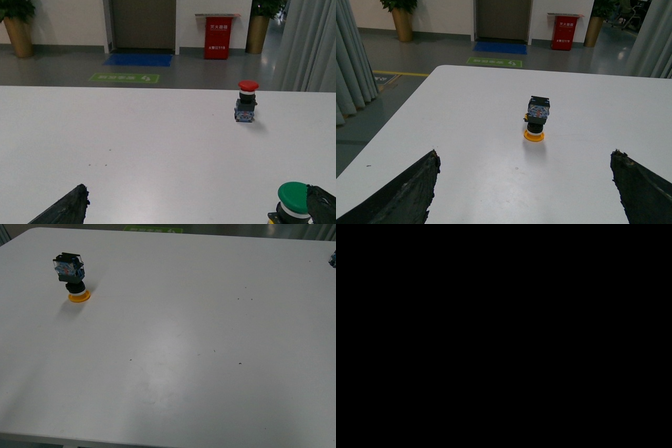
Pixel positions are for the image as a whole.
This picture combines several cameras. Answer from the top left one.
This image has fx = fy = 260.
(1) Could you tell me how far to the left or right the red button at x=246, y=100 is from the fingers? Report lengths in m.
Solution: Looks like 0.132 meters to the right.
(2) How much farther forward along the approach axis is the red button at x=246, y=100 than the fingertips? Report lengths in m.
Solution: Something like 0.386 meters.
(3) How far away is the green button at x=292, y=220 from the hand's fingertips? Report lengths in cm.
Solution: 18.0 centimeters in a straight line.
